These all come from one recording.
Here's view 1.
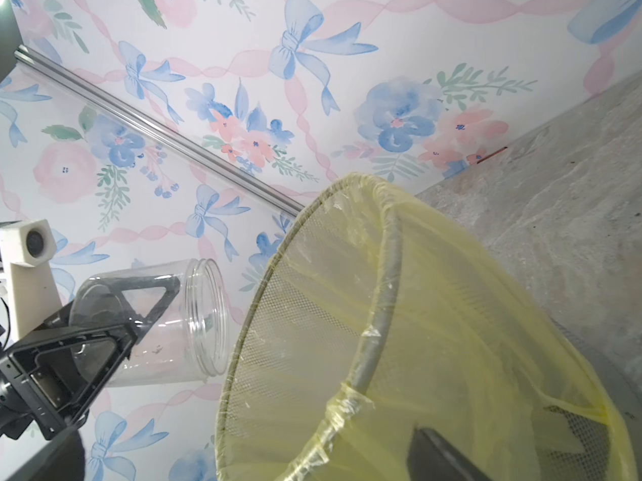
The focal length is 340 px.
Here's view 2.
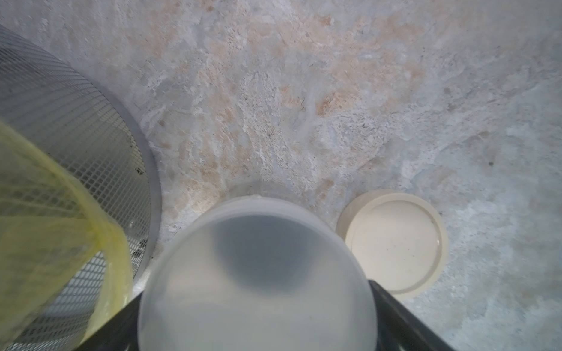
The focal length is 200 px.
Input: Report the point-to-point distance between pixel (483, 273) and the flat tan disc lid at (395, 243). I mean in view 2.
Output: Approximately 3.7 in.
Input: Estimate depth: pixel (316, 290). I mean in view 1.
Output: Estimated at 15.7 in.
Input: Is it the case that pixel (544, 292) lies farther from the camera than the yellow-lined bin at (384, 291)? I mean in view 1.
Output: yes
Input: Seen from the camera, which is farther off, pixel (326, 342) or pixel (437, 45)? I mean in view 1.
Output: pixel (437, 45)
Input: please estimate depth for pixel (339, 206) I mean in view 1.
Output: The depth is 13.4 in.
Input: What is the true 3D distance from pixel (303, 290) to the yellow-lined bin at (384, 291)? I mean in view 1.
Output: Somewhere around 8.7 in.
